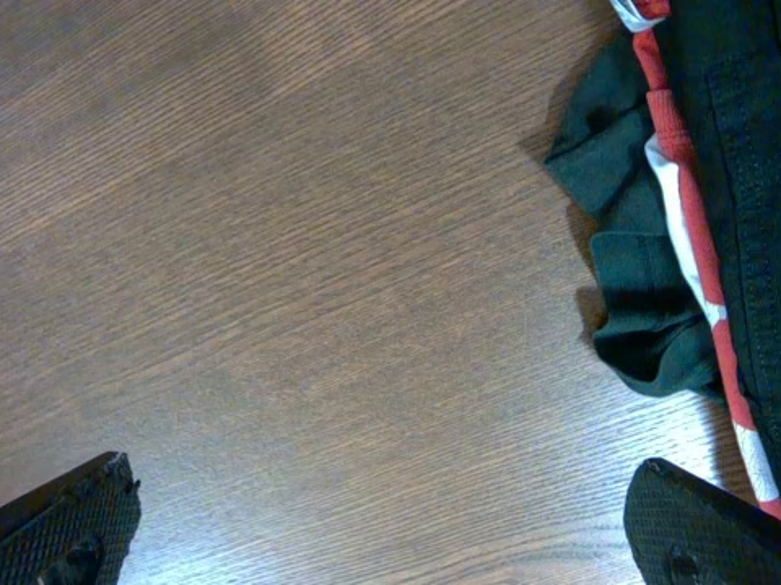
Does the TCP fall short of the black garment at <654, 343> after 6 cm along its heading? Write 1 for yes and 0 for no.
1
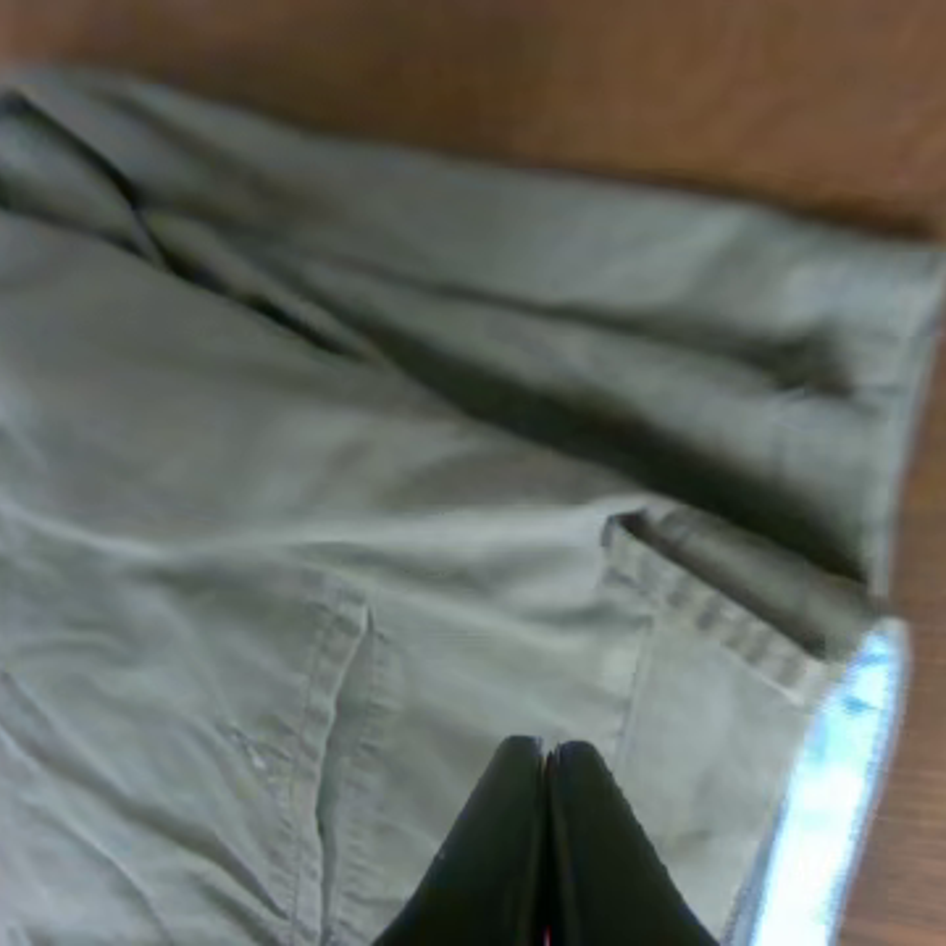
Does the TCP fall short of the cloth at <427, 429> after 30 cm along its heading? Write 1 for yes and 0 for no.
0
